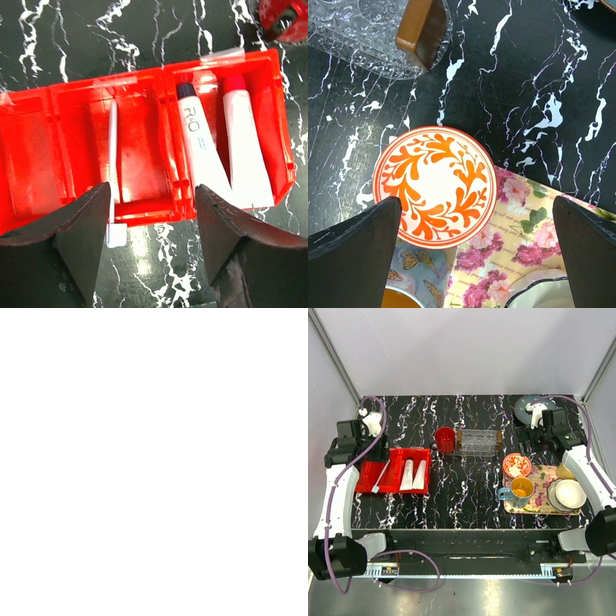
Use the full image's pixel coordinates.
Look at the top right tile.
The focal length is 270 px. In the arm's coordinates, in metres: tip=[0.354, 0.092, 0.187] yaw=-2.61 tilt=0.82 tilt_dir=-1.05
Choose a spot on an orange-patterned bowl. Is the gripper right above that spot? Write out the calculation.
Orange-patterned bowl: at (435, 187)
Where the gripper would land: (478, 181)
Offset right in the image ≈ -0.046 m
Offset up in the image ≈ -0.007 m
Image right, in the arm's axes = (cos(yaw), sin(yaw)) = (cos(-2.61), sin(-2.61)) = (-0.862, -0.507)
Image up, in the arm's axes = (-sin(yaw), cos(yaw)) = (0.507, -0.862)
Move = offset right × image right + offset up × image up = -0.046 × (-0.862, -0.507) + (-0.007) × (0.507, -0.862) = (0.036, 0.029) m
Goal = tip + move = (0.354, 0.092) + (0.036, 0.029) = (0.390, 0.121) m
Distance to move = √(0.036² + 0.029²) = 0.046 m
Lined up (within 0.02 m)? 0.046 ≥ 0.02, so no
